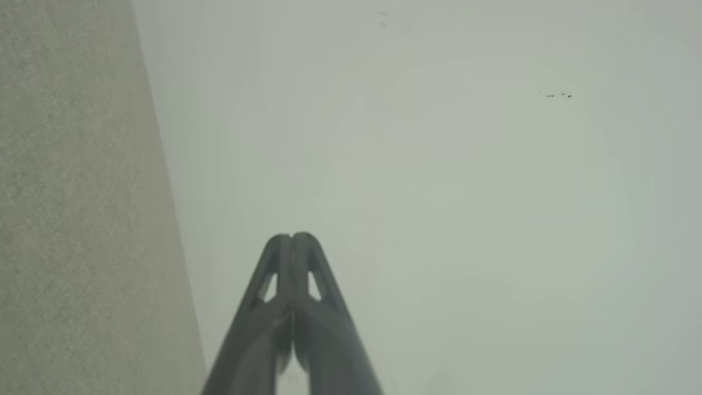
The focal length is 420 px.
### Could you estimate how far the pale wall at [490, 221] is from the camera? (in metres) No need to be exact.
0.71

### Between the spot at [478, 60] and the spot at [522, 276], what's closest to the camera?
spot at [478, 60]

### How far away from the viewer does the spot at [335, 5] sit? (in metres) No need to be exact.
0.52

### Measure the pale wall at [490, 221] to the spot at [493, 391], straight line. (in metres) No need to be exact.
0.41

